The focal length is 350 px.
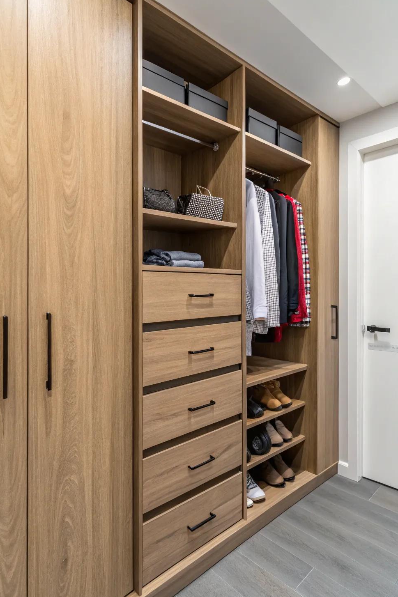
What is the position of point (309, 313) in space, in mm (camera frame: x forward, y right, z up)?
(2331, 737, -99)

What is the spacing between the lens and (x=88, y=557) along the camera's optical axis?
4.25ft

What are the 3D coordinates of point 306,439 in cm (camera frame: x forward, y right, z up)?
(238, 73, -96)

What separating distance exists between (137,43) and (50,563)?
195 cm

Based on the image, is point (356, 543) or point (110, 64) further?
point (356, 543)

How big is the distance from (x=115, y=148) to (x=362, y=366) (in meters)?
2.13

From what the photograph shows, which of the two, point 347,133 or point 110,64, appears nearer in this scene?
point 110,64

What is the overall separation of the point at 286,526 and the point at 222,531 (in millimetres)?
438

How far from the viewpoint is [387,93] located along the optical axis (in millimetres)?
2099

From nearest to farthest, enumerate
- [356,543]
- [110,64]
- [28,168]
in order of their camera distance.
[28,168] → [110,64] → [356,543]

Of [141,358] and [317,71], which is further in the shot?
[317,71]

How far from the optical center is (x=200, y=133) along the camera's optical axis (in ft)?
6.08

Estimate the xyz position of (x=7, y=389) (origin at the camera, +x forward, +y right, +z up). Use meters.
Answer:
(1.09, -0.59, -0.28)

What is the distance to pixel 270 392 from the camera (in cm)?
233

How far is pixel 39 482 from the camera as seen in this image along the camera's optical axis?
1.18m

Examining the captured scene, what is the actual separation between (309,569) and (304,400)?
0.96m

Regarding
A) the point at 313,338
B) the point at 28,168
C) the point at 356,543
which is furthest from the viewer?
the point at 313,338

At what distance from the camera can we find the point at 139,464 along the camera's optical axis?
1.39m

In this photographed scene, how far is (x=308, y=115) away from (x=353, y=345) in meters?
1.59

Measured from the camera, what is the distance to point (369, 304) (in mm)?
2456

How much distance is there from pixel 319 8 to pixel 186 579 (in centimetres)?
250

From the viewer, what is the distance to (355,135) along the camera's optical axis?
2400 millimetres

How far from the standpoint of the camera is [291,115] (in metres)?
2.31
